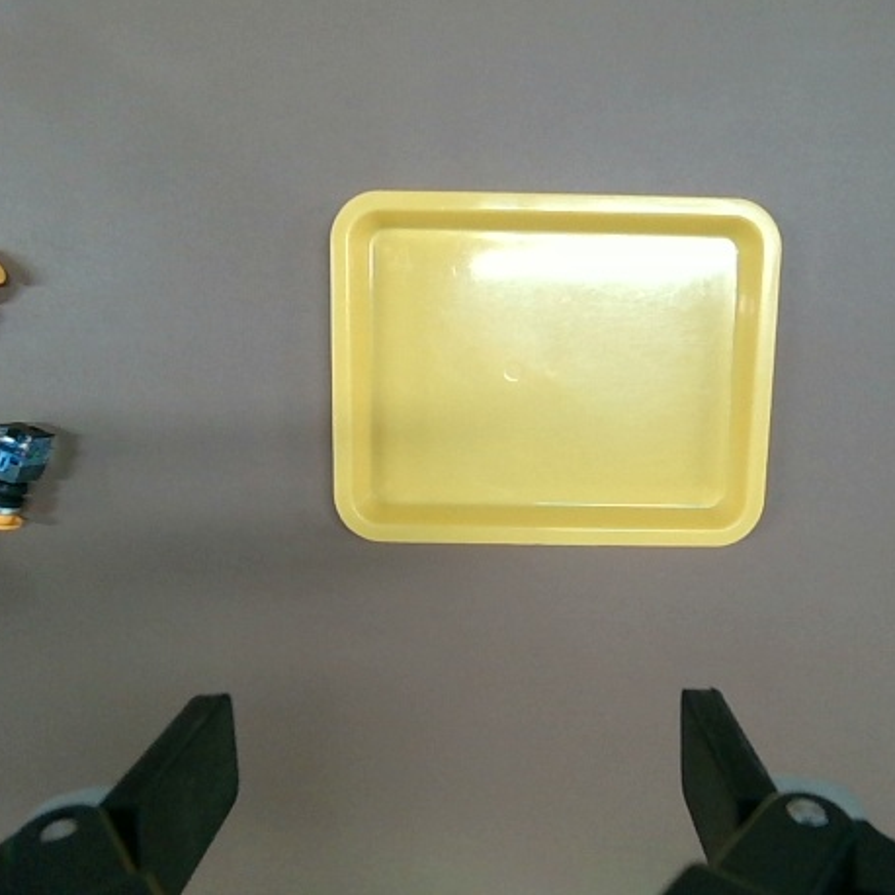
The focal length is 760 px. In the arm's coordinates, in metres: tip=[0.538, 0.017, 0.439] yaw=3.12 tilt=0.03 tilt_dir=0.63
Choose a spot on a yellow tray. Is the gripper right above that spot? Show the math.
Yellow tray: at (554, 368)
Going straight down, the gripper lands at: (501, 430)
Offset right in the image ≈ 0.042 m
Offset up in the image ≈ 0.049 m
Image right, in the arm's axes = (cos(yaw), sin(yaw)) = (cos(3.12), sin(3.12)) = (-1.000, 0.022)
Image up, in the arm's axes = (-sin(yaw), cos(yaw)) = (-0.022, -1.000)
Move = offset right × image right + offset up × image up = 0.042 × (-1.000, 0.022) + 0.049 × (-0.022, -1.000) = (-0.043, -0.048) m
Target = tip + move = (0.538, 0.017) + (-0.043, -0.048) = (0.495, -0.031) m
Length of the move = √((-0.043)² + (-0.048)²) = 0.064 m
Lined up (within 0.02 m)? 0.064 ≥ 0.02, so no
